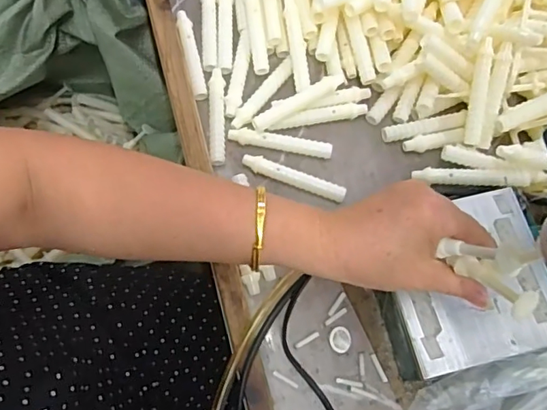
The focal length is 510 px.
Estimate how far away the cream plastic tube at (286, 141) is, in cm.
46.5
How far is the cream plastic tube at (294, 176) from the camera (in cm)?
45.2
